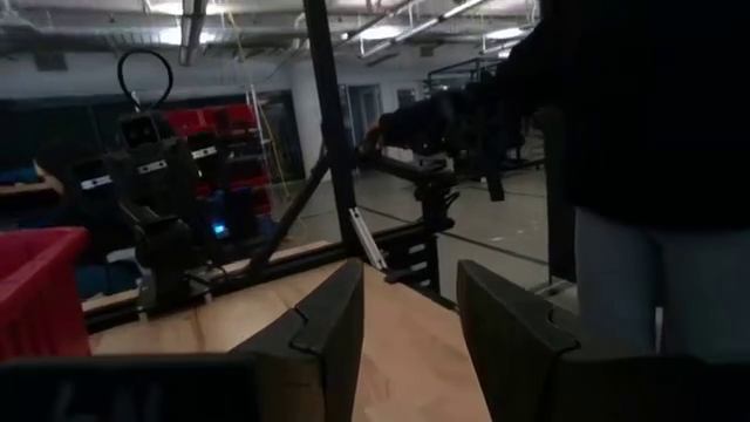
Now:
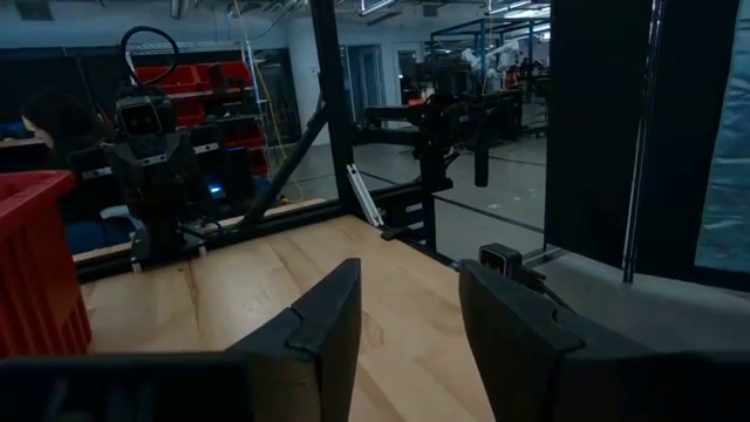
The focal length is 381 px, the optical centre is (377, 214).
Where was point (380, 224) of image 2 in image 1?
[383, 267]
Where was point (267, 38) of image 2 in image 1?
[271, 81]
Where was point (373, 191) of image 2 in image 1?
[375, 233]
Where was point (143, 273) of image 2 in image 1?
[149, 322]
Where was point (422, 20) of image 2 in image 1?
[419, 60]
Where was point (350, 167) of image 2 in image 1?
[353, 210]
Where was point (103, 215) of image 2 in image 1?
[109, 258]
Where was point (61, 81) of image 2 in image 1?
[73, 127]
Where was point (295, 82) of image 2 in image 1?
[298, 122]
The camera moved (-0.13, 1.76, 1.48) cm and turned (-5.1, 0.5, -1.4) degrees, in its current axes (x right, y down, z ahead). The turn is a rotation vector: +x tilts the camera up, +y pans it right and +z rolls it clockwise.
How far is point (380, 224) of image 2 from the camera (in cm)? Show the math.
Match in image 1: (383, 267)
Lens distortion: small
Without the rotation = (383, 267) rotated by (5.1, -0.5, 1.4) degrees = (379, 233)
Parallax in y = 233 - 224 = 9 px, too small to triangulate
Depth ≈ 73.9 cm
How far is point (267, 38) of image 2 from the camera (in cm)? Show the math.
Match in image 1: (271, 81)
Lens distortion: small
Without the rotation = (271, 81) rotated by (5.1, -0.5, 1.4) degrees = (267, 38)
Parallax in x = 267 - 267 = 0 px, too small to triangulate
Depth ≈ 525.5 cm
